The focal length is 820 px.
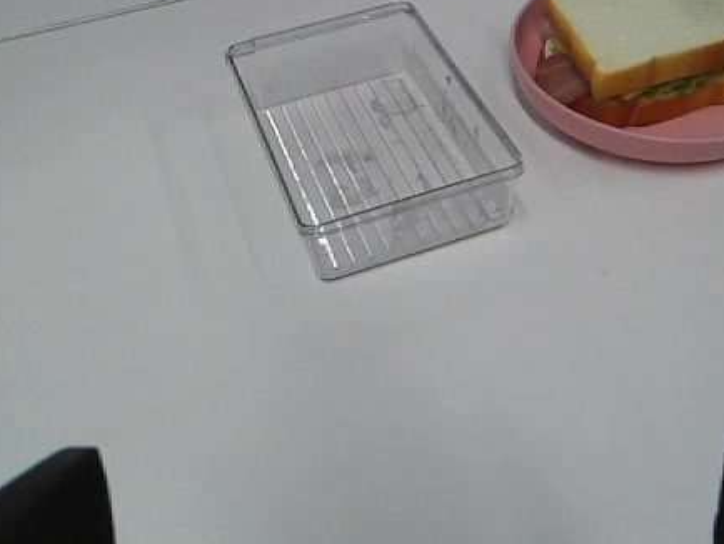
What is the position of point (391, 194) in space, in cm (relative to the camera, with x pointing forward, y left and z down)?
(52.0, -1.9, -4.9)

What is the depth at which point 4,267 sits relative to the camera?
1.661 ft

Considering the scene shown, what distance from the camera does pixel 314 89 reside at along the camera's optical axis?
59.5 centimetres

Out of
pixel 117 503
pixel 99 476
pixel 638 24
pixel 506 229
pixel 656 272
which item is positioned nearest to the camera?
pixel 99 476

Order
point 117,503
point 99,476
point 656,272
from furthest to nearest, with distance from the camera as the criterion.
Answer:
point 656,272 > point 117,503 > point 99,476

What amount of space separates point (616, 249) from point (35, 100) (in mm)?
423

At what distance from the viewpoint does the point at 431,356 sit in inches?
17.12

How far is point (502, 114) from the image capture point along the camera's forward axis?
0.564 meters

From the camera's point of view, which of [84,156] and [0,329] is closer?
[0,329]

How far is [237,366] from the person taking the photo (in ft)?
1.452

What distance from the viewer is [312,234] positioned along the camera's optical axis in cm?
44.8

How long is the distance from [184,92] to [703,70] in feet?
1.173

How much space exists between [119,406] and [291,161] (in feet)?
0.655

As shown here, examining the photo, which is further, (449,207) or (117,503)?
(449,207)

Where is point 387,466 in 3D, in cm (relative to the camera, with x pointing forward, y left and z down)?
(39.4, -1.2, 9.3)

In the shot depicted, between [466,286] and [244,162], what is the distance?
181 mm

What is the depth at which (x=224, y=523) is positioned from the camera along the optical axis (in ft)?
1.259

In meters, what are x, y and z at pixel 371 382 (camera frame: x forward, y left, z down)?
(0.427, -0.005, 0.058)

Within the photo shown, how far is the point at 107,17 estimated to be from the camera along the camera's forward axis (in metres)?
0.685

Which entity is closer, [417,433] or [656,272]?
[417,433]

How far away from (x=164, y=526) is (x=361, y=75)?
34.8 centimetres

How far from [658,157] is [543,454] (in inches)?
8.63

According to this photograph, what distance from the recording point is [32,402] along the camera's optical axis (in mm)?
439
